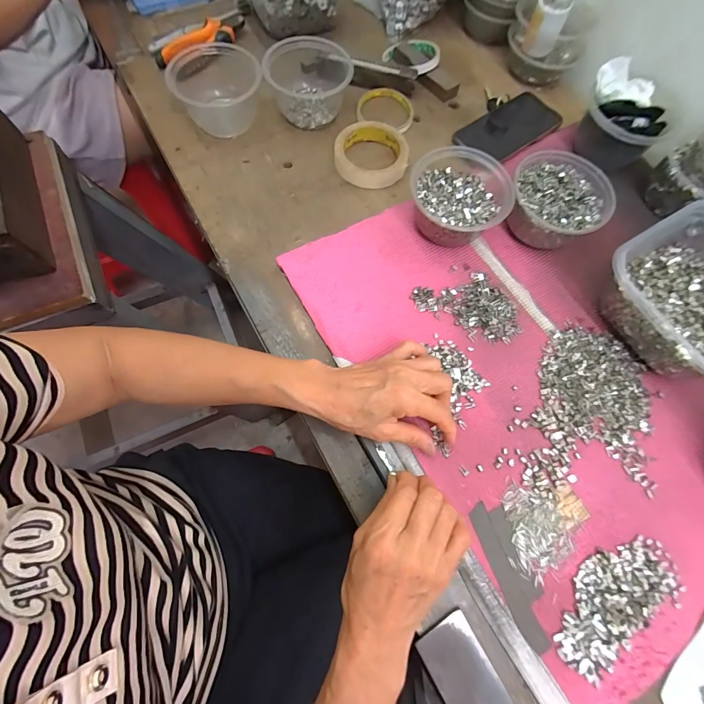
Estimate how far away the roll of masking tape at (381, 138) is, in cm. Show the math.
Edge pixels: (333, 155), (408, 155)
Real size ≈ 10.2 cm
Size in pixels = 408 − 333 = 75 px
Focal length ≈ 360 px
Depth = focal length × real size ÷ size in pixels = 360 × 10.2 ÷ 75 = 49.0 cm
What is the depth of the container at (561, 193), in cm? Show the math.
Edge pixels: (511, 210), (615, 210)
Real size ≈ 12.7 cm
Size in pixels = 615 − 511 = 104 px
Depth = focal length × real size ÷ size in pixels = 360 × 12.7 ÷ 104 = 44.0 cm
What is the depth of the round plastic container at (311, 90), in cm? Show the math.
Edge pixels: (307, 36), (307, 130)
Real size ≈ 13.2 cm
Size in pixels = 130 − 36 = 94 px
Depth = focal length × real size ÷ size in pixels = 360 × 13.2 ÷ 94 = 50.6 cm
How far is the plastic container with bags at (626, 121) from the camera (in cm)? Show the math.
Edge pixels: (574, 152), (654, 83)
Real size ≈ 13.9 cm
Size in pixels = √((654 − 574)² + (152 − 83)²) = 106 px
Depth = focal length × real size ÷ size in pixels = 360 × 13.9 ÷ 106 = 47.2 cm
